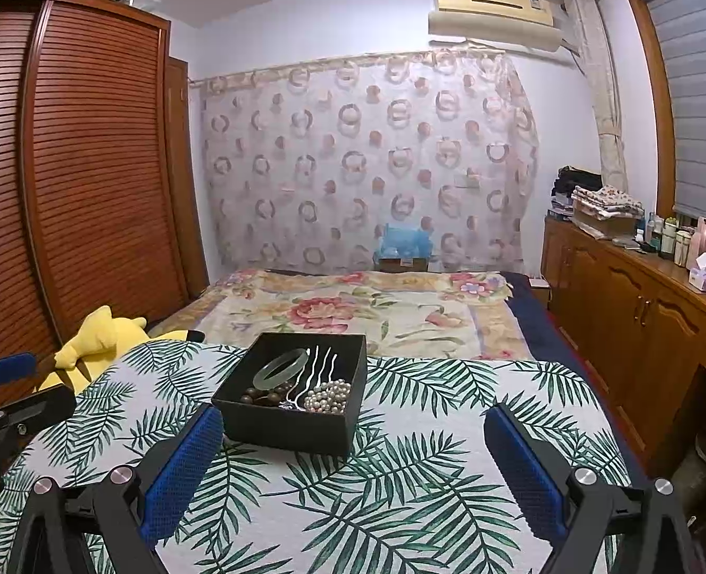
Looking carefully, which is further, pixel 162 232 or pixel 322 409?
pixel 162 232

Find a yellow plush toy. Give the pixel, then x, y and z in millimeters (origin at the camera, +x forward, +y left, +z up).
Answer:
(97, 339), at (598, 622, -109)

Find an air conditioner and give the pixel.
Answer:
(494,7)

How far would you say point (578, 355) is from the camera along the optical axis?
144.3 cm

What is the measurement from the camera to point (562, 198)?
1701mm

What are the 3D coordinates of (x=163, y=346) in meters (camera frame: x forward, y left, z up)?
(0.476, 0.322, -0.094)

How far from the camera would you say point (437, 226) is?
207.8cm

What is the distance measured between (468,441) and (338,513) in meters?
0.139

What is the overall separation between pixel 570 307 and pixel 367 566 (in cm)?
190.4

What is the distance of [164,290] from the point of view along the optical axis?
125.1cm

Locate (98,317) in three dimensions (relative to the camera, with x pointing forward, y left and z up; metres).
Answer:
(0.633, 0.647, -0.060)

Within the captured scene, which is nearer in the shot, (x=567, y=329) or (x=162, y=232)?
(x=162, y=232)

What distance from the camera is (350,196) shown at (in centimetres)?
210.3

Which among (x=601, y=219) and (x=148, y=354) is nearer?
(x=148, y=354)

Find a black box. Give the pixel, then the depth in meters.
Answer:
(298, 426), 0.255 meters

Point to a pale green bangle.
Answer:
[279,369]

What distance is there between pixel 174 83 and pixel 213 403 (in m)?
2.476

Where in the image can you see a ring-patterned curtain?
[366,168]

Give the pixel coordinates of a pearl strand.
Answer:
[329,396]

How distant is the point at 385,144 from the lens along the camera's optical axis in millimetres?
1957

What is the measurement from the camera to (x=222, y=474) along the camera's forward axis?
0.245m

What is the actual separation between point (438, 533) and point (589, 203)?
1.737m

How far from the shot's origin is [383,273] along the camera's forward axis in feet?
5.006
